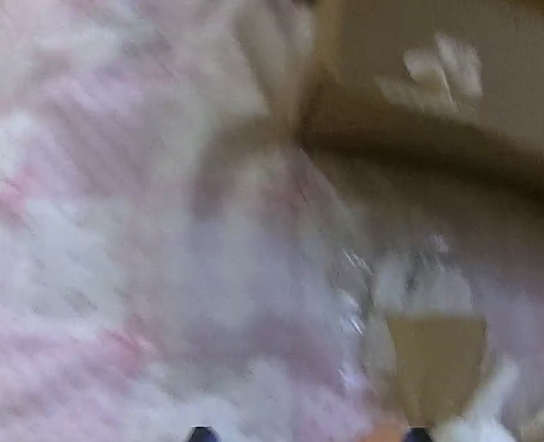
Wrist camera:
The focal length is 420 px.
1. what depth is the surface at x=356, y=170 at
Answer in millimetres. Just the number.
177
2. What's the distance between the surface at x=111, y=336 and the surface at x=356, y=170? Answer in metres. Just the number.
0.120
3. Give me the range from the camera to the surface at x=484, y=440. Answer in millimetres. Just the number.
122
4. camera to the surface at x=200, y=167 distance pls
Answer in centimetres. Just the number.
16.5
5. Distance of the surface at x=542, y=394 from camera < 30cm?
Yes
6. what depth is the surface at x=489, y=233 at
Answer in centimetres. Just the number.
16.9
